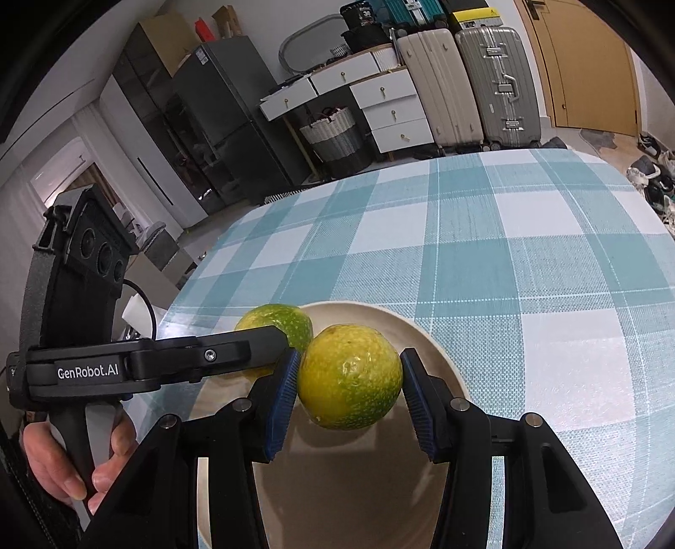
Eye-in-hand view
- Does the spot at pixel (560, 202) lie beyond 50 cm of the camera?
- no
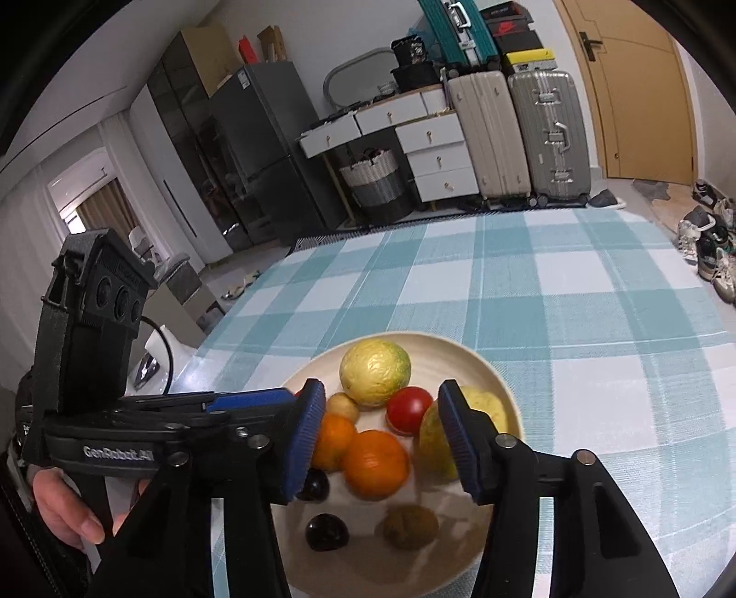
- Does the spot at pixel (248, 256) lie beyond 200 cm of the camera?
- yes
